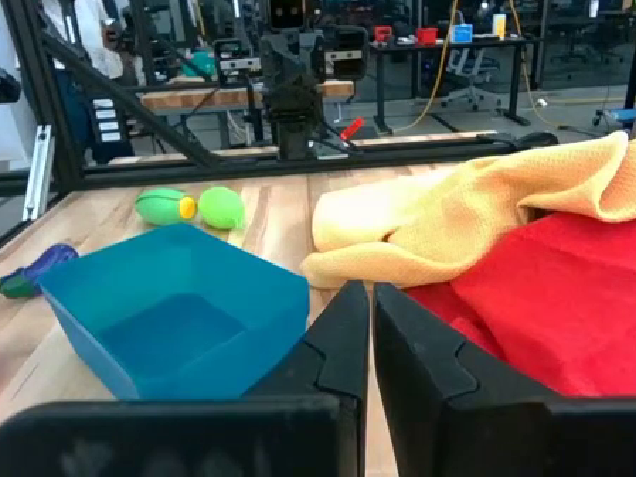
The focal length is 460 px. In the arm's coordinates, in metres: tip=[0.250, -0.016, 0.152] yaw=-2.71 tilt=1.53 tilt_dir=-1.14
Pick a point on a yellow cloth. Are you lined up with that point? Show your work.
Yellow cloth: at (405, 230)
Where the gripper would land if lowered straight down: below the picture
Offset right in the picture ≈ 0.048 m
Offset up in the picture ≈ 0.284 m
Picture right, in the arm's axes = (cos(yaw), sin(yaw)) = (cos(-2.71), sin(-2.71)) = (-0.908, -0.418)
Picture up, in the arm's axes = (-sin(yaw), cos(yaw)) = (0.418, -0.908)
Move = offset right × picture right + offset up × picture up = 0.048 × (-0.908, -0.418) + 0.284 × (0.418, -0.908) = (0.075, -0.278) m
Target = tip + move = (0.250, -0.016) + (0.075, -0.278) = (0.325, -0.294) m
Length of the move = √(0.075² + (-0.278)²) = 0.288 m
Lined up (within 0.02 m)? 0.288 ≥ 0.02, so no
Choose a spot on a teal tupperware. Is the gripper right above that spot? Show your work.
Teal tupperware: at (183, 313)
Where the gripper would land if lowered straight down: below the picture
Offset right in the picture ≈ -0.150 m
Offset up in the picture ≈ 0.246 m
Picture right, in the arm's axes = (cos(yaw), sin(yaw)) = (cos(-2.71), sin(-2.71)) = (-0.908, -0.418)
Picture up, in the arm's axes = (-sin(yaw), cos(yaw)) = (0.418, -0.908)
Move = offset right × picture right + offset up × picture up = -0.150 × (-0.908, -0.418) + 0.246 × (0.418, -0.908) = (0.239, -0.161) m
Target = tip + move = (0.250, -0.016) + (0.239, -0.161) = (0.489, -0.177) m
Length of the move = √(0.239² + (-0.161)²) = 0.288 m
Lined up (within 0.02 m)? 0.288 ≥ 0.02, so no
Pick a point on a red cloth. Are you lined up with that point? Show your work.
Red cloth: at (616, 307)
Where the gripper would land if lowered straight down: below the picture
Offset right in the picture ≈ 0.133 m
Offset up in the picture ≈ 0.110 m
Picture right, in the arm's axes = (cos(yaw), sin(yaw)) = (cos(-2.71), sin(-2.71)) = (-0.908, -0.418)
Picture up, in the arm's axes = (-sin(yaw), cos(yaw)) = (0.418, -0.908)
Move = offset right × picture right + offset up × picture up = 0.133 × (-0.908, -0.418) + 0.110 × (0.418, -0.908) = (-0.075, -0.155) m
Target = tip + move = (0.250, -0.016) + (-0.075, -0.155) = (0.175, -0.171) m
Length of the move = √((-0.075)² + (-0.155)²) = 0.172 m
Lined up (within 0.02 m)? 0.172 ≥ 0.02, so no
